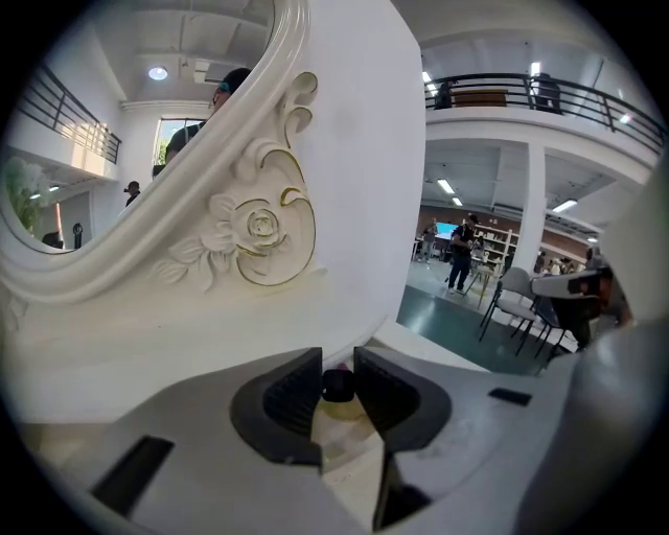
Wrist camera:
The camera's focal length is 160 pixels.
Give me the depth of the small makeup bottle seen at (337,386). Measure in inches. It's roughly 3.6 inches from the lens.
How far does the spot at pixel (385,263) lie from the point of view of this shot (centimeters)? Somewhere near 50.6 centimeters.
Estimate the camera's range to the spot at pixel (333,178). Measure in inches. Approximately 11.0 inches.
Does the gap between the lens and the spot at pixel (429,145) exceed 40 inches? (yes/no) yes
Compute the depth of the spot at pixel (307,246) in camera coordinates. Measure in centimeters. Approximately 22.8 centimeters.
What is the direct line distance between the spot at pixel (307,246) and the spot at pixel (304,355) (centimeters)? About 16.6 centimeters.
